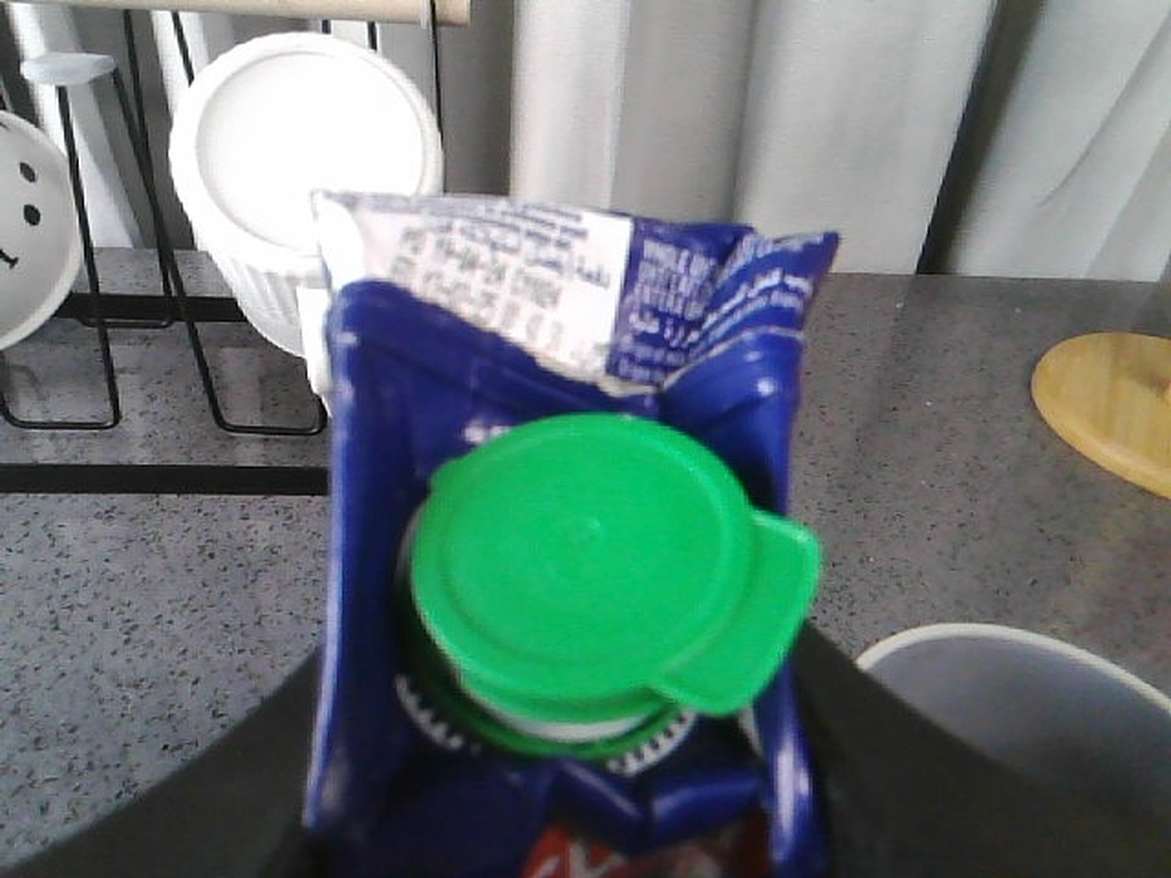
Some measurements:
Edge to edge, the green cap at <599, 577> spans 34 mm.
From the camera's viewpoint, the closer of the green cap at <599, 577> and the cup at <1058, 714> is the green cap.
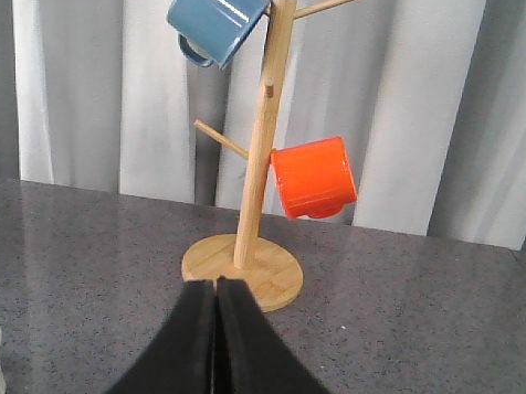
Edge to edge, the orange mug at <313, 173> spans 67 mm.
